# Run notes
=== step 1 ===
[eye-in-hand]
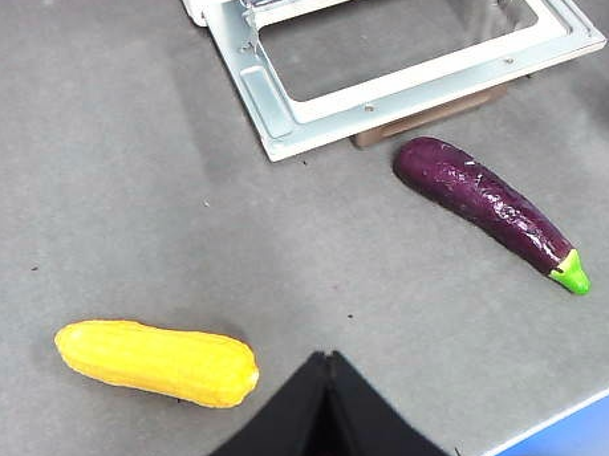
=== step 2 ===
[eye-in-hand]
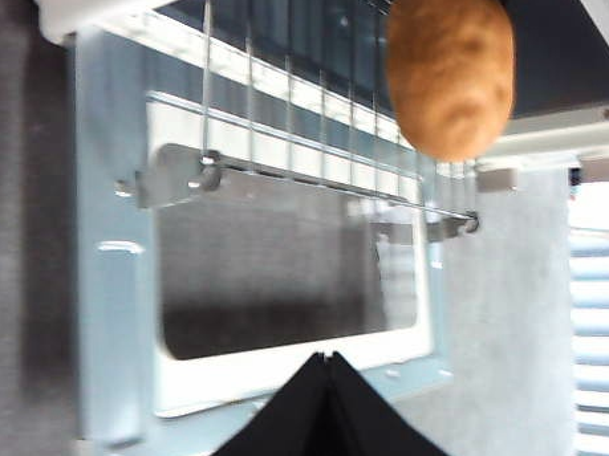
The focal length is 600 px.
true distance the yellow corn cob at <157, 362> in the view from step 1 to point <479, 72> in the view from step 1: 32.1 cm.
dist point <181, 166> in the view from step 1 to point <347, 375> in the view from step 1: 40.0 cm.
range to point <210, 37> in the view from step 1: 55.2 cm.
